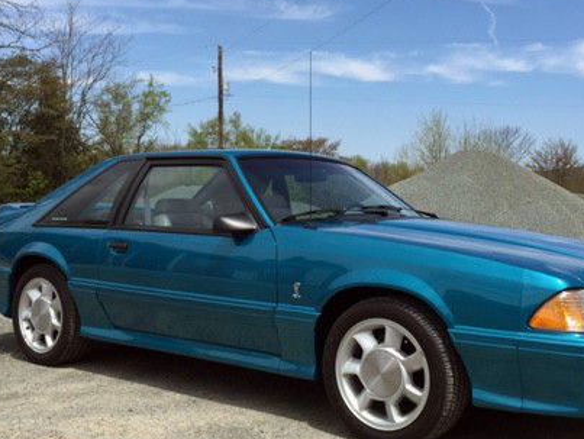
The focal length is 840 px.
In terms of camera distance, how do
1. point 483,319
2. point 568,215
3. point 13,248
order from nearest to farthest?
point 483,319
point 13,248
point 568,215

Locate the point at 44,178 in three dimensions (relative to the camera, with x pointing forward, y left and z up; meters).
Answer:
(40.42, 11.89, 1.94)

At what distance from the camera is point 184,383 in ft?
17.5

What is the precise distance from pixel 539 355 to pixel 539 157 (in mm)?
52993

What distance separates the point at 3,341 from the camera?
669 centimetres

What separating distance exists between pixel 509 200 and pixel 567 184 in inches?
927

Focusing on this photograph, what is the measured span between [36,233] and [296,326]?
236 centimetres

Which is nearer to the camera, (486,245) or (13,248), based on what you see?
(486,245)

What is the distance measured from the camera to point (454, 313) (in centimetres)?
383

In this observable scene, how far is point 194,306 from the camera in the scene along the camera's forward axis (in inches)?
187

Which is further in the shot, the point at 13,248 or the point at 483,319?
the point at 13,248

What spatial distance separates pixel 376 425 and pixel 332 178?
1745 millimetres

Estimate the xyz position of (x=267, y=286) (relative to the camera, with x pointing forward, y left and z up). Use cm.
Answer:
(446, 13, -35)

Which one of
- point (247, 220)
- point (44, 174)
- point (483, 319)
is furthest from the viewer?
point (44, 174)

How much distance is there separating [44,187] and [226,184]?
37140 mm

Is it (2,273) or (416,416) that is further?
(2,273)

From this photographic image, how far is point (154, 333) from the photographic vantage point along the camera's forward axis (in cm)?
507

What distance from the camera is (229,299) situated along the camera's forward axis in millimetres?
4599

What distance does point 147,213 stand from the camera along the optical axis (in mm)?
5238

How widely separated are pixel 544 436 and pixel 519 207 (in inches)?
1057

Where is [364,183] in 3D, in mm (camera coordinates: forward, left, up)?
(5503, -472, 236)

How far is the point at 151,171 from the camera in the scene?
541 centimetres

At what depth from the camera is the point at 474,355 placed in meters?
3.78
